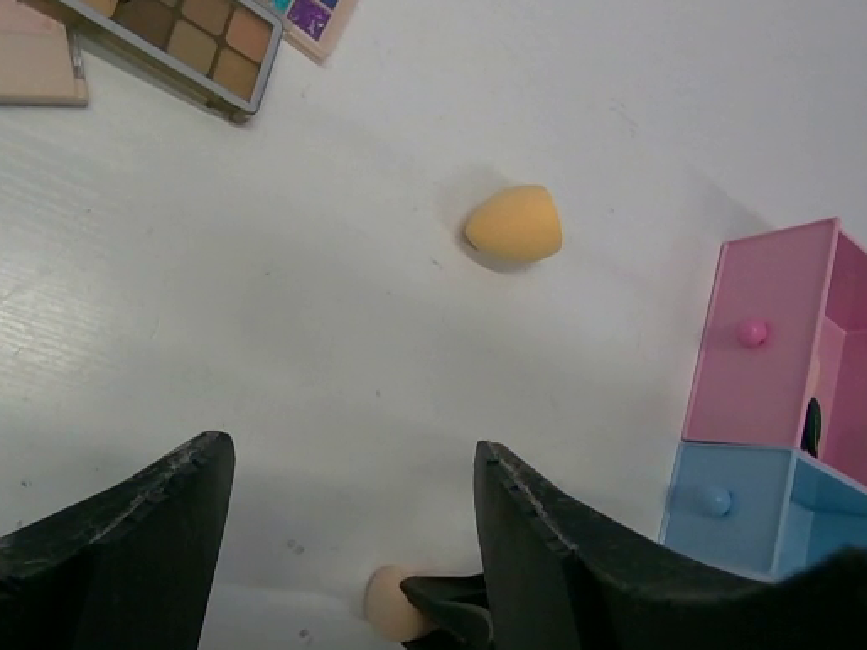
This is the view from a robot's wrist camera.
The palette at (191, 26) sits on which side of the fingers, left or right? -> Left.
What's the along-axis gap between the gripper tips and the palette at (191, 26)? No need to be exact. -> 8 inches.
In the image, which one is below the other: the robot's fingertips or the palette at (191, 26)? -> The robot's fingertips.
